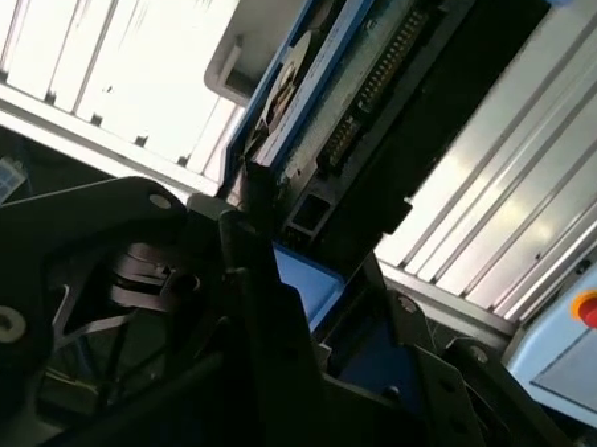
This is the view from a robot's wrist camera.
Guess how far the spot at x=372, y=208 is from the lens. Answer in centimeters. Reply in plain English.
Relative to the camera, the spot at x=372, y=208 sits at a depth of 12.6 cm.
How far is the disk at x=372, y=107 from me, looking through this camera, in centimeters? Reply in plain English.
The camera sees the disk at x=372, y=107 at a depth of 11.9 cm.
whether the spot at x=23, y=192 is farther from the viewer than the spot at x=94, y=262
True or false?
True.
